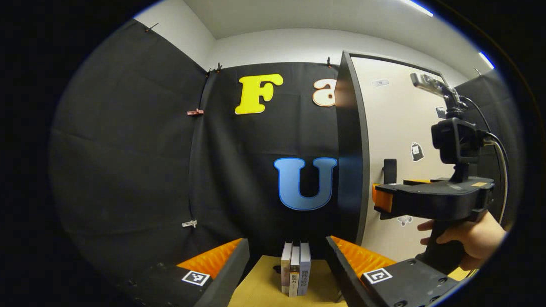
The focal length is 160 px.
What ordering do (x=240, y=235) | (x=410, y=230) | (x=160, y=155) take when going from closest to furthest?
(x=410, y=230) < (x=160, y=155) < (x=240, y=235)

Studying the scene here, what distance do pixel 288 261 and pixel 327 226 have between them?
40.3cm

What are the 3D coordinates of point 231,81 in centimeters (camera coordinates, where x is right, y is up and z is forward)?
(-28.5, 54.5, 94.3)

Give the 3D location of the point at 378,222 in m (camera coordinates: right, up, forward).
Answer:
(0.244, -0.181, 0.279)

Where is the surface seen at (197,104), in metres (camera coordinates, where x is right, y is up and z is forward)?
(-0.488, 0.362, 0.906)

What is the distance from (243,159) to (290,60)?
0.85m

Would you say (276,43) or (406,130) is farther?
(276,43)

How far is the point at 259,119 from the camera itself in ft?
2.83

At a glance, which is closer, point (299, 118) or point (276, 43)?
point (299, 118)

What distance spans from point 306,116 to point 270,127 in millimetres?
206

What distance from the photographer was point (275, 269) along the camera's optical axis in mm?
590

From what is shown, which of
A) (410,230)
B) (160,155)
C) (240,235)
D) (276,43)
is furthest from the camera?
(276,43)

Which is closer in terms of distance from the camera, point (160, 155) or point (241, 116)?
point (160, 155)

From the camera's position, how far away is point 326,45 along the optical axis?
949 mm

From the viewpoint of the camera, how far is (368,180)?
0.987ft

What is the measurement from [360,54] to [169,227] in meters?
1.13

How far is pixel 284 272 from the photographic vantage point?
401mm

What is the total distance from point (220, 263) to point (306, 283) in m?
0.53

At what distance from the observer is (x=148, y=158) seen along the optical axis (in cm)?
55.7

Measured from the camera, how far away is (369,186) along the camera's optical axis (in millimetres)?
298

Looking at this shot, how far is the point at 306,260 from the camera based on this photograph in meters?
0.38

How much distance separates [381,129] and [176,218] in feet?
3.10

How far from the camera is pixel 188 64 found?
764 mm
